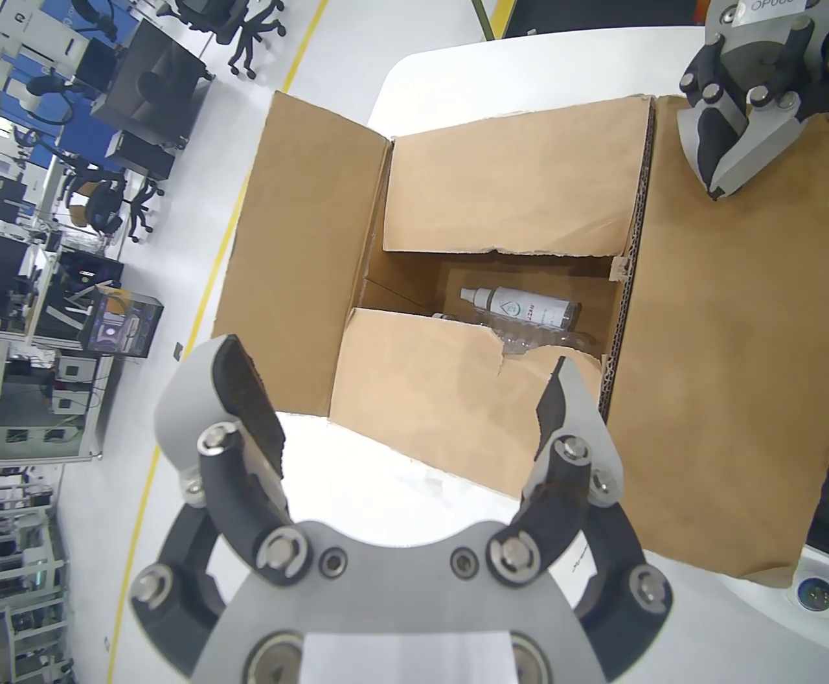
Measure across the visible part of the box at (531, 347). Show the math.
True size: about 30.4 cm
Edge pixels: (497, 490), (590, 104)
Size in pixels = sqrt((590 - 497)^2 + (490 - 104)^2) = 397 px
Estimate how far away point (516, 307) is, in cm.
36.1
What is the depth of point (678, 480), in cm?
16.7
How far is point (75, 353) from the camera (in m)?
2.369
